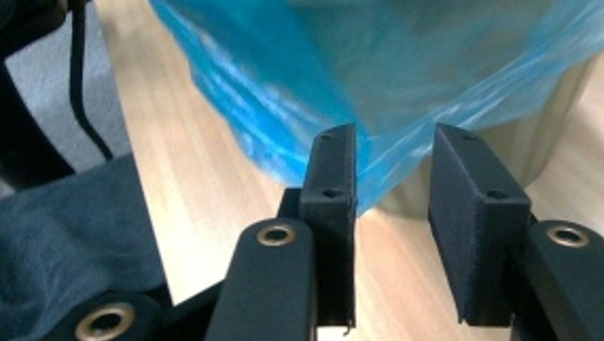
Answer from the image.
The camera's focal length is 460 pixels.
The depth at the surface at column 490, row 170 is 3.2 inches.
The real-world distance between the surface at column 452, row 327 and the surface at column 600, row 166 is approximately 5.0 inches.
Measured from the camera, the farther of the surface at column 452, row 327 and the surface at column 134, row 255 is the surface at column 134, row 255.
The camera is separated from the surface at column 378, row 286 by 10.2 inches.
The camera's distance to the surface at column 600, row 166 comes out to 9.8 inches.
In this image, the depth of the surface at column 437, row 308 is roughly 9.5 inches.
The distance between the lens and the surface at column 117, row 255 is 13.7 inches.
